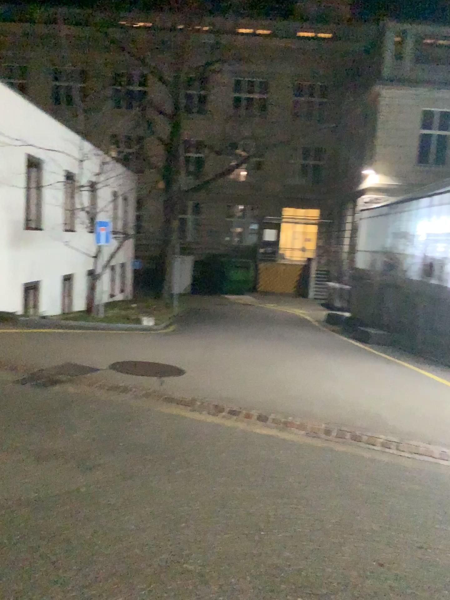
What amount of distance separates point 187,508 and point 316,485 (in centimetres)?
104

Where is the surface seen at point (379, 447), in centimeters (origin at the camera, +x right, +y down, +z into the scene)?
(139, 138, 447)

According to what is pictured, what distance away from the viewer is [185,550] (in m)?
2.70

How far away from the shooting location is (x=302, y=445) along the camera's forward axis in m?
4.37

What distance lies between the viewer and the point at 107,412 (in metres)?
4.65

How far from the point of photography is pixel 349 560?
109 inches

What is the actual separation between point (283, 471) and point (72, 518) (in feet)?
5.33

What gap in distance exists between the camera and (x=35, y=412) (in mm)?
4418

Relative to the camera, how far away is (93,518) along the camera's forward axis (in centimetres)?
291

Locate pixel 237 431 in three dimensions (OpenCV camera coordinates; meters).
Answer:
(0.12, 1.26, 4.56)

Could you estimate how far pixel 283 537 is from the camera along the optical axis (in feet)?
9.59

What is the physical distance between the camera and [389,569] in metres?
2.72

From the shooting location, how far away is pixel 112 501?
3.11 metres

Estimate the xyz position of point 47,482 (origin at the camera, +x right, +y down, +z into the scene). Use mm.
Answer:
(-1151, 1230, 3238)
